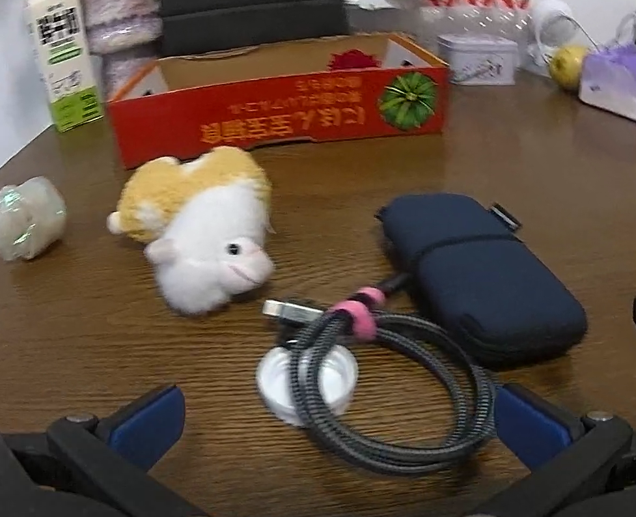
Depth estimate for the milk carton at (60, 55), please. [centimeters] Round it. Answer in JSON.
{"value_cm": 57}
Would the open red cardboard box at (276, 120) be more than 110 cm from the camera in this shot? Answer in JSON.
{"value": false}
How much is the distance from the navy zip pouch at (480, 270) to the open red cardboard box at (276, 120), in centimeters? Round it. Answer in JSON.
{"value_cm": 28}
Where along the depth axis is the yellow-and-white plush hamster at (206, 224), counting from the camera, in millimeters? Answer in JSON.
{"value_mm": 253}
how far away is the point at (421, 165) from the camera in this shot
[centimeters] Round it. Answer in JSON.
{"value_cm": 41}
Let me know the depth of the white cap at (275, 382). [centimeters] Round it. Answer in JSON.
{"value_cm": 20}
